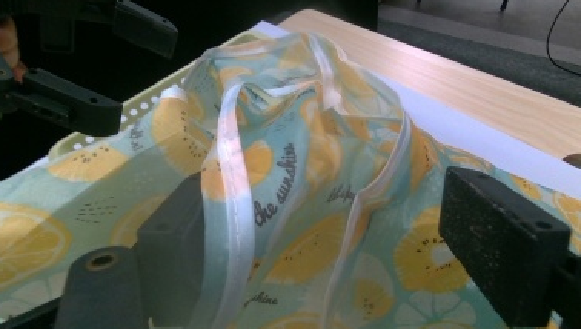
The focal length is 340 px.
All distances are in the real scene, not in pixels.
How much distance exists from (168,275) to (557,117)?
45.9 cm

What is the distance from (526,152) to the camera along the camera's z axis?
0.33 m

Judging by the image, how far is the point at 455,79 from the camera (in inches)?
17.74

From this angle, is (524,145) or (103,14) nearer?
(103,14)

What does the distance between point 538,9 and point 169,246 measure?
1.92 metres

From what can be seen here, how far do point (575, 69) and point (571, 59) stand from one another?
2.60 inches

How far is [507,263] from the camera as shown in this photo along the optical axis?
0.07 meters

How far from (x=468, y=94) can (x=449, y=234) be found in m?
0.39

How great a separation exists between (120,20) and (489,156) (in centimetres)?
35.3

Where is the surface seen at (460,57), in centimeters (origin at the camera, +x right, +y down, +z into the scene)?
(73.1, -46.0, 140.5)

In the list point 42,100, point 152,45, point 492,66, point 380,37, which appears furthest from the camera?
point 492,66

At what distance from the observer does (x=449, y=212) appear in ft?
0.34

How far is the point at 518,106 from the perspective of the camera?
0.40 m

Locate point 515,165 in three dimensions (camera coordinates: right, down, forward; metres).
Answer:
(0.229, 0.001, 0.328)

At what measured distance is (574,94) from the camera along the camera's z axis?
1140 mm

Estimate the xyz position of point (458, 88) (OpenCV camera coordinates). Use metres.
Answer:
(0.226, -0.102, 0.438)

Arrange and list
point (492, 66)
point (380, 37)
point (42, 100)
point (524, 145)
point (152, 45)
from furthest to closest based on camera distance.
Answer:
point (492, 66) → point (380, 37) → point (524, 145) → point (152, 45) → point (42, 100)

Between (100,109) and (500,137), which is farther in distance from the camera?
(500,137)

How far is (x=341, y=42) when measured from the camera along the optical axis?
0.57 m

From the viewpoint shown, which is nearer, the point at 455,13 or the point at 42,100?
the point at 42,100

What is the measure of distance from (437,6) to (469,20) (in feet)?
0.67

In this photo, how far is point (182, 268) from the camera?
72 millimetres

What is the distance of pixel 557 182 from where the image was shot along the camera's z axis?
12.11 inches
